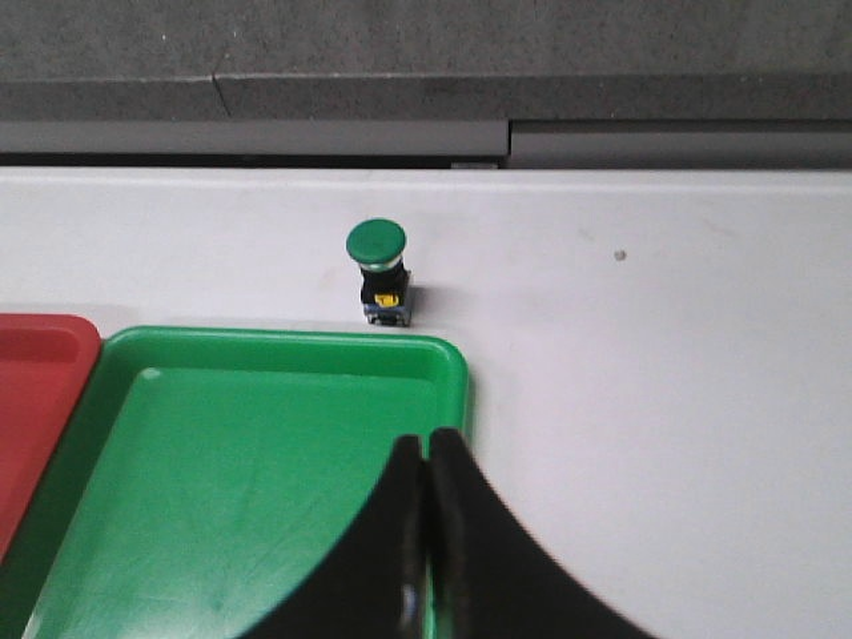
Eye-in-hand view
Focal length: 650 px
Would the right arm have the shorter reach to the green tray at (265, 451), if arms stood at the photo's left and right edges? no
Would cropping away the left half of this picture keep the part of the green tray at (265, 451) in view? no
